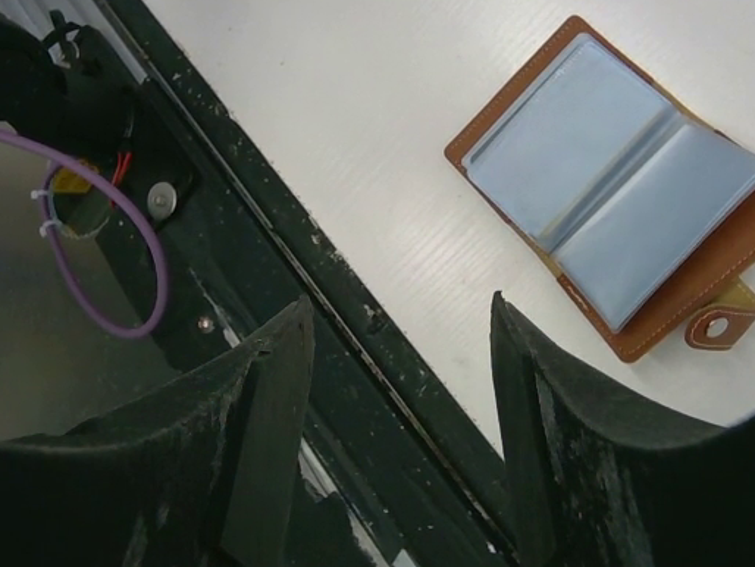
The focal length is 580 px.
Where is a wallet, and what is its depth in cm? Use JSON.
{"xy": [647, 210], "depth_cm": 26.8}
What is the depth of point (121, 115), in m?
0.43
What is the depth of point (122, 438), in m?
0.07
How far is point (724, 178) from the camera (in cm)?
24.4
